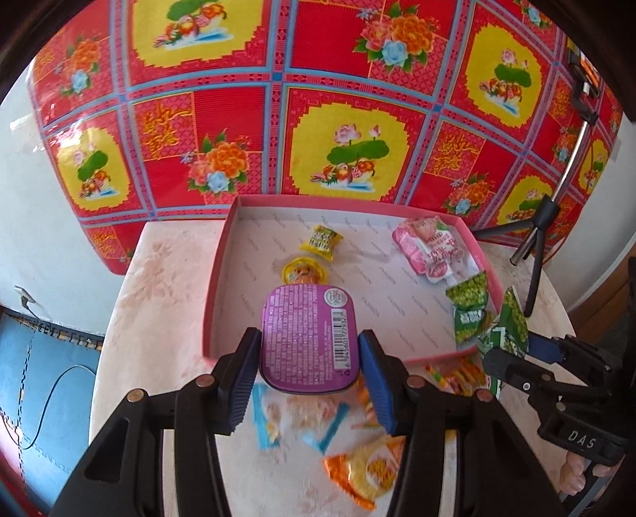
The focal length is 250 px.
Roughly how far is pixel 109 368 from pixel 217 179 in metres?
0.205

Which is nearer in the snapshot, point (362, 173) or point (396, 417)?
point (396, 417)

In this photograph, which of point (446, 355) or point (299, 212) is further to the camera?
point (299, 212)

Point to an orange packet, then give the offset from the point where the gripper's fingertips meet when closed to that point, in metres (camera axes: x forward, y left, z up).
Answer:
(366, 473), offset (-0.022, -0.036, -0.090)

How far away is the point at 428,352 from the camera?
0.615 ft

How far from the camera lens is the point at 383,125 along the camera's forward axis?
18.7 cm

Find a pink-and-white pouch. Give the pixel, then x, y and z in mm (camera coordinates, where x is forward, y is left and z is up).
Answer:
(432,247), at (227, -129, 24)

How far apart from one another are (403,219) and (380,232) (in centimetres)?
3.4

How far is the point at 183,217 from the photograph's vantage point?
0.836 feet

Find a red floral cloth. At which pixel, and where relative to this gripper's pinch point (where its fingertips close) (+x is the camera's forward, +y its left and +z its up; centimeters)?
(239, 99), offset (3.2, 5.8, 17.9)

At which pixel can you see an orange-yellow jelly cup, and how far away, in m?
[304,271], 0.200 m

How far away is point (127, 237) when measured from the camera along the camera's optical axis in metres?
0.262

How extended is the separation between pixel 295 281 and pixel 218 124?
157 millimetres

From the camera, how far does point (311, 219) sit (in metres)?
0.266

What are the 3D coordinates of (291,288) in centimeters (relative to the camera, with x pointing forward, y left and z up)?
(12.6, 0.8, -0.9)

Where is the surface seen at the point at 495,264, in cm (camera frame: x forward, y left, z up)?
(27.9, -27.5, 1.0)

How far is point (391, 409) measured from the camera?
6.6cm

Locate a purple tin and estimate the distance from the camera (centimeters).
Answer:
[309,337], 10.9 centimeters

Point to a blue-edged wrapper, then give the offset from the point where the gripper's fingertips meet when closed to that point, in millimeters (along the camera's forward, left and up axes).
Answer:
(293, 420), offset (15, 10, -69)

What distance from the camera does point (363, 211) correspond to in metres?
0.265

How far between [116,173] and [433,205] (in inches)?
14.66

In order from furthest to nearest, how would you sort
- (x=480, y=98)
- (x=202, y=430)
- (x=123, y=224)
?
(x=123, y=224), (x=480, y=98), (x=202, y=430)

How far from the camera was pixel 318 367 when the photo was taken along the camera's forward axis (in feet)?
0.334
